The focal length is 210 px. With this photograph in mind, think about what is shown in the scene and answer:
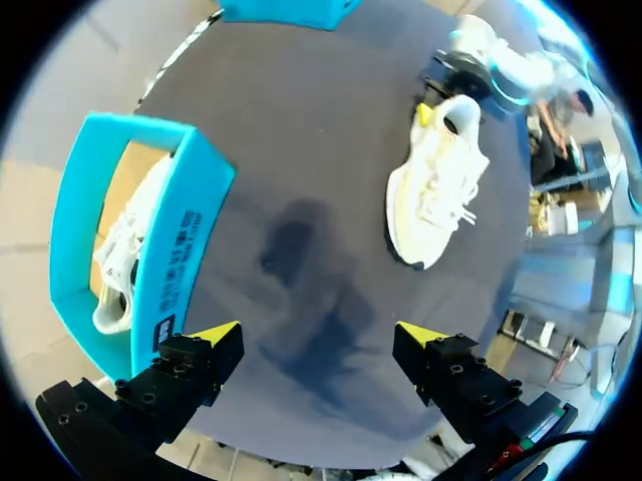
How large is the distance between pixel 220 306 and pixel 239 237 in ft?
0.37

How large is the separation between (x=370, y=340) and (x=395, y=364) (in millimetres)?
82

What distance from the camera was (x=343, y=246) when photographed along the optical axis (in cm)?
31.1

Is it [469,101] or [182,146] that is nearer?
[182,146]

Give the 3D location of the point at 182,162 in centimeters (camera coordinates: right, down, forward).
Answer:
(-13.1, -7.9, 16.0)

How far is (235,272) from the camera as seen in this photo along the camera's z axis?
0.30 metres

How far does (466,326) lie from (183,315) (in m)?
0.53

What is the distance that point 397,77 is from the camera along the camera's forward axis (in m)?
0.31

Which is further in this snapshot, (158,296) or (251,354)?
(251,354)

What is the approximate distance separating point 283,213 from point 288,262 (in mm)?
70

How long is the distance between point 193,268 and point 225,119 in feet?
0.82

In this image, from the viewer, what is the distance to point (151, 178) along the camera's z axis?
211 millimetres

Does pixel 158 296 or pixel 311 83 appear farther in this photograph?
pixel 311 83

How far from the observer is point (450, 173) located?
0.22 metres

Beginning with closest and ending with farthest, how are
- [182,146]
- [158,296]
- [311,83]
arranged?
[182,146] → [158,296] → [311,83]

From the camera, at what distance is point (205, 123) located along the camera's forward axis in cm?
28.5

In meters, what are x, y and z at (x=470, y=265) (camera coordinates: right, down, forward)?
(0.292, 0.038, 0.333)

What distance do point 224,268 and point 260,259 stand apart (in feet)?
0.20

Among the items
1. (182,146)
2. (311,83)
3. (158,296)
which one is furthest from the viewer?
(311,83)

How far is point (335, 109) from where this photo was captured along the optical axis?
30.4 cm

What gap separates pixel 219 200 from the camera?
27.9cm

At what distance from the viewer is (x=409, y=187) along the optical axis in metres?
0.26

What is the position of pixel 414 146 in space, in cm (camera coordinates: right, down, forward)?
(15.5, -16.1, 29.4)
